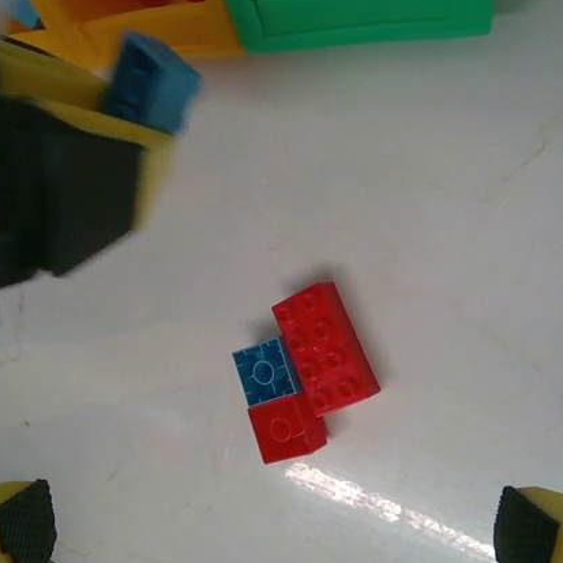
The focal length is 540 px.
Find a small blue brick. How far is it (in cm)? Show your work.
Position in the image: (267, 378)
Opposite edges: (257, 344), (275, 399)
Span in pixels = √((275 − 257)² + (399 − 344)²) = 58 px
Actual span ≈ 3.1 cm
Depth = focal length × actual span / span in pixels = 540 × 3.1 / 58 = 28.9 cm
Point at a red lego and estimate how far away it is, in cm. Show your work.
Position in the image: (326, 351)
Opposite edges: (300, 293), (348, 405)
Span in pixels = √((348 − 300)² + (405 − 293)²) = 122 px
Actual span ≈ 6.2 cm
Depth = focal length × actual span / span in pixels = 540 × 6.2 / 122 = 27.4 cm
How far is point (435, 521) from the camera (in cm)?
26.9
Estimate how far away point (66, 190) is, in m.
0.166
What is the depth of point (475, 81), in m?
0.248
